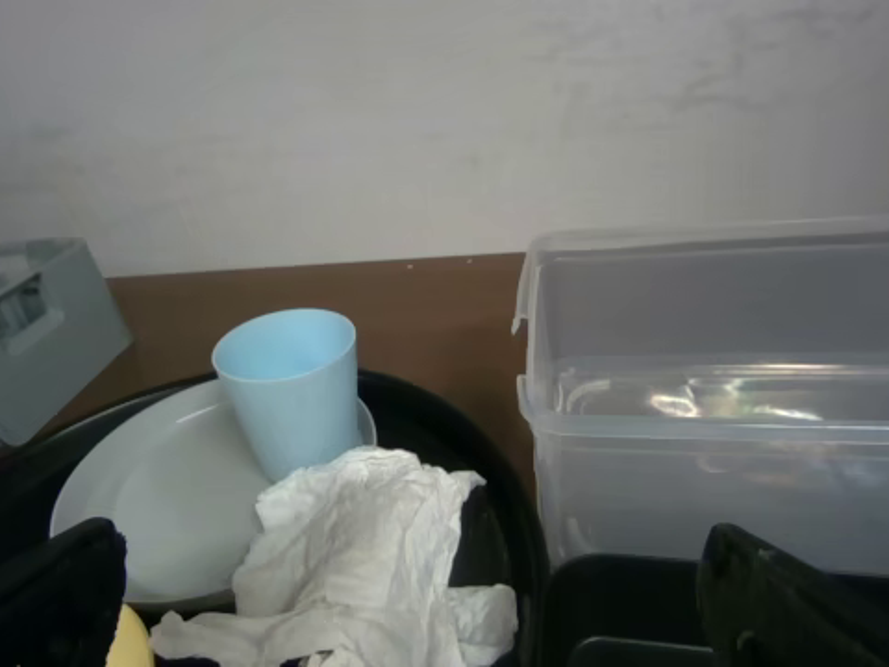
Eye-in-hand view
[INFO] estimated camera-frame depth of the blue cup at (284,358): 34.6 centimetres
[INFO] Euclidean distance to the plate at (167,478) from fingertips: 32.4 centimetres
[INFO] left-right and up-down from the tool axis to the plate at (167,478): left by 15.2 centimetres, down by 16.9 centimetres
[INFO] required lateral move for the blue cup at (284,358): left
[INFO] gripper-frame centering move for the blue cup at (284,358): left by 7.2 centimetres, down by 8.7 centimetres
